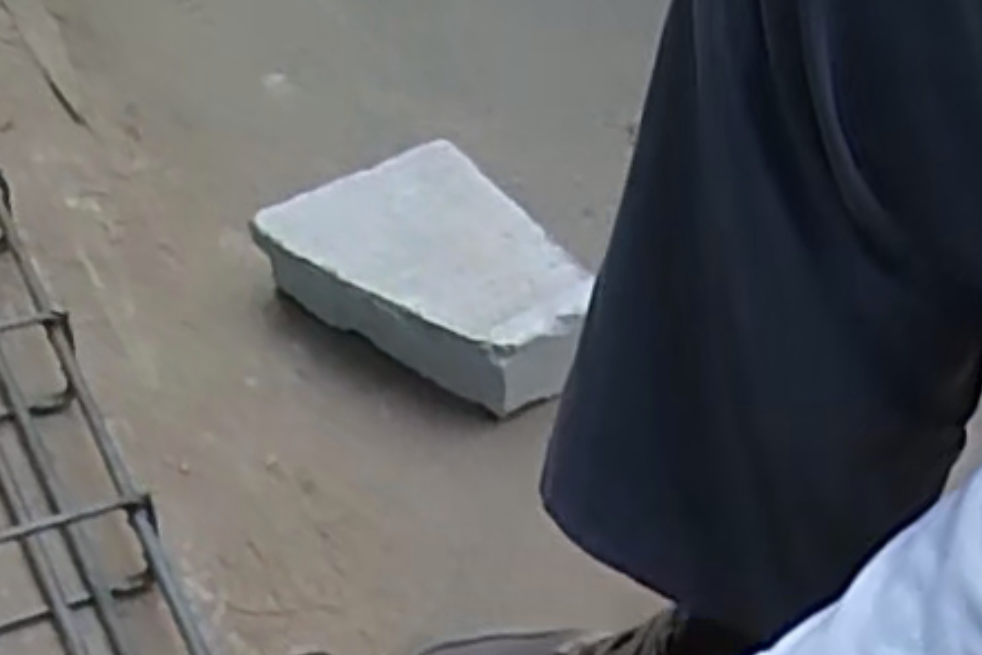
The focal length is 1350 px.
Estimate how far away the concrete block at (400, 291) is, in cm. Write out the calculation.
Opposite edges: (253, 215), (562, 388)
Physical span ≈ 24.0 cm
Apparent span = sqrt((562 - 253)^2 + (388 - 215)^2) = 354 px
Distance from the camera = focal length * physical span / apparent span = 1350 * 24.0 / 354 = 91.5 cm
